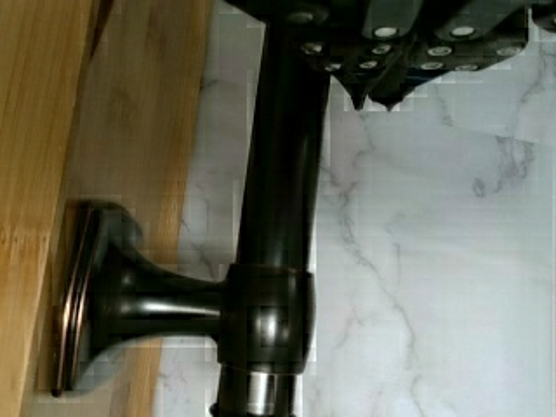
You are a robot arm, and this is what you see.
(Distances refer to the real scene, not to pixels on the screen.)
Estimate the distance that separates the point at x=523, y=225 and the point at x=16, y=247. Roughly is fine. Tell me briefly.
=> About 189 mm, straight-line.
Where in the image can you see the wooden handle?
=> I can't spot any wooden handle.
